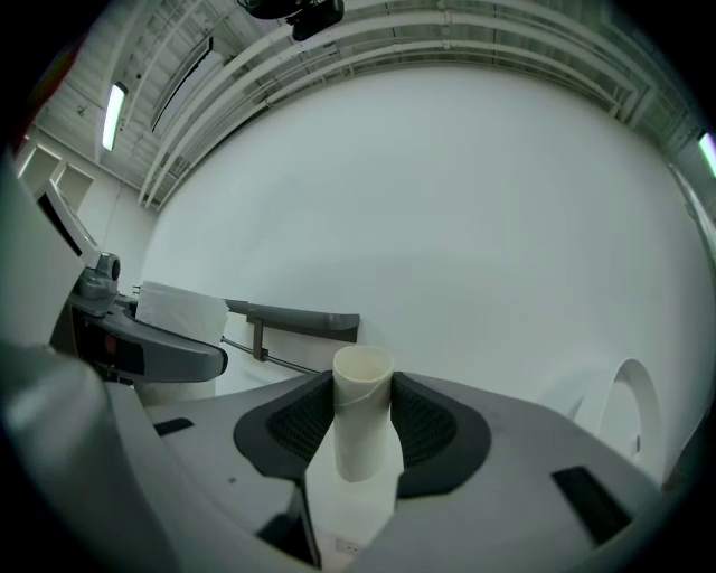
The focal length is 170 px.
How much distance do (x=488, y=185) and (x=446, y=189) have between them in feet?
0.28

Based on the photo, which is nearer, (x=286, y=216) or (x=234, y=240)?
(x=286, y=216)

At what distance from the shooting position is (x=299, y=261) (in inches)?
13.38

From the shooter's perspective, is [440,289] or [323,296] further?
[323,296]

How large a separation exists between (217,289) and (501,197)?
0.76 meters

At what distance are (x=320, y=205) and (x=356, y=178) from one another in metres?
0.10

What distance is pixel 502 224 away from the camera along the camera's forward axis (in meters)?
0.23

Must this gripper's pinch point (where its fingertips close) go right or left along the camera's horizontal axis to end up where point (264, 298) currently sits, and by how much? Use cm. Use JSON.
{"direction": "left", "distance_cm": 21.4}

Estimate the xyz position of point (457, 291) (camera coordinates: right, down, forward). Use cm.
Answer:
(14.5, 0.7, 23.5)

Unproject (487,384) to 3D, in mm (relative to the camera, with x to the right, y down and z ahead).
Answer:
(185, 144, 193)

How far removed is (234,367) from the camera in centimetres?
35.4

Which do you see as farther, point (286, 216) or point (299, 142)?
point (299, 142)

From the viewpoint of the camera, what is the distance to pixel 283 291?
1.111 ft

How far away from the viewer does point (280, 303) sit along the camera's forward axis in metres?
0.34

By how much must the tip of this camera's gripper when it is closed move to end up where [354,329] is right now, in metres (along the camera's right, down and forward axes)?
(-0.004, 0.018, 0.165)

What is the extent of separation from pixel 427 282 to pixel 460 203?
161 millimetres

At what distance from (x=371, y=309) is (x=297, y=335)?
0.15m

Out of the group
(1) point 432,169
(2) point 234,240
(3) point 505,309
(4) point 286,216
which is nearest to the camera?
(3) point 505,309

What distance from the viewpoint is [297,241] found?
0.35 metres

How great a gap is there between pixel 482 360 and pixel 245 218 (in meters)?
0.69

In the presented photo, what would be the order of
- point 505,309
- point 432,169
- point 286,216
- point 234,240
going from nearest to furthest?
point 505,309
point 432,169
point 286,216
point 234,240

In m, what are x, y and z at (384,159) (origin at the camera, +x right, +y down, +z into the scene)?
(0.053, -0.290, 0.329)

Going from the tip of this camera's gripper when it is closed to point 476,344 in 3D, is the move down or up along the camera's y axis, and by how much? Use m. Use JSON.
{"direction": "down", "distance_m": 0.031}

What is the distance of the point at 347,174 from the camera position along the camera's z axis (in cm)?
35.2

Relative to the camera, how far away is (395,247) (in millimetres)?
279

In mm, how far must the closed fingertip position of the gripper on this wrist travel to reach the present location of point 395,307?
166

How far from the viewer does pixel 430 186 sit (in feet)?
0.93
